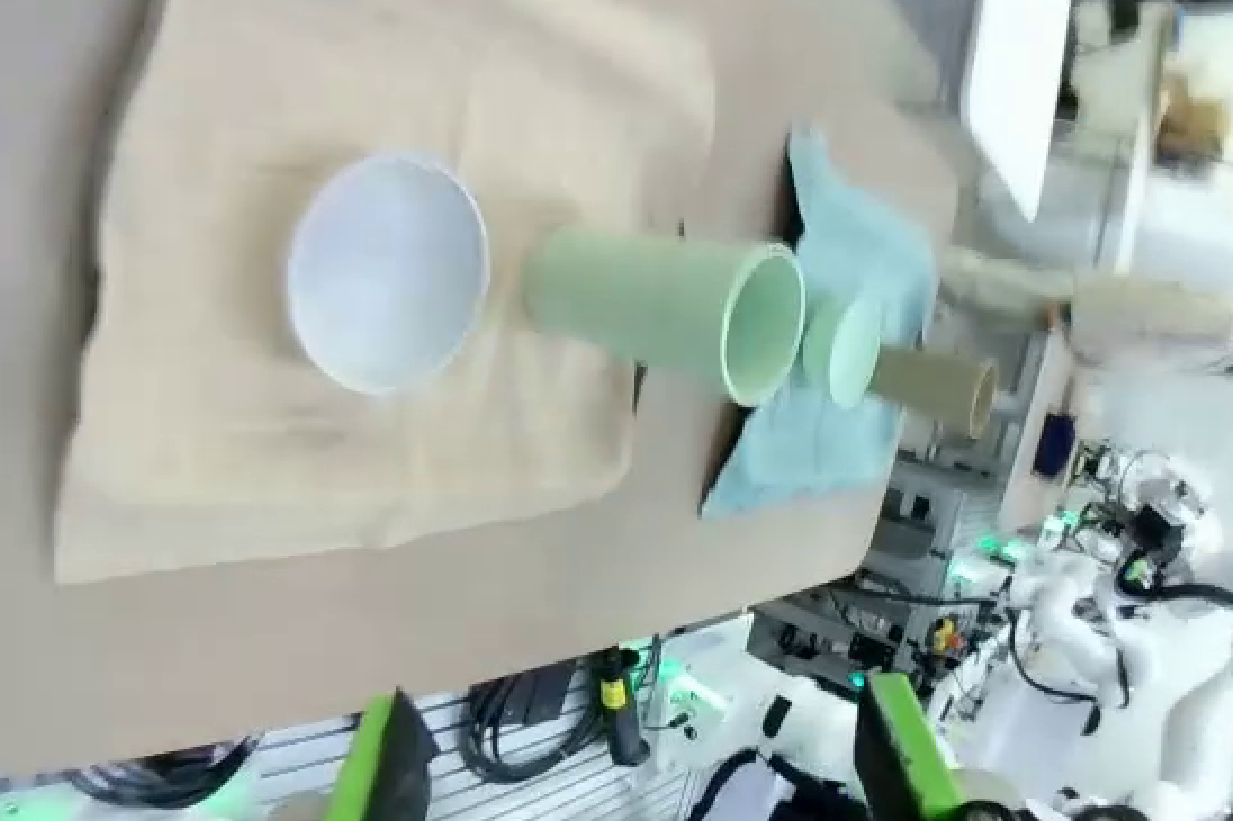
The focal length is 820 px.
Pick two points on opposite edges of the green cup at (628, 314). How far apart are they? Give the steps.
Real size ≈ 17.2 cm
Opposite edges: (526, 306), (802, 328)
Apparent size = sqrt((802 - 526)^2 + (328 - 306)^2) = 277 px
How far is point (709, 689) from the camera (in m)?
1.080
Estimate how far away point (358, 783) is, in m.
0.102
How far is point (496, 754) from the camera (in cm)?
83.0
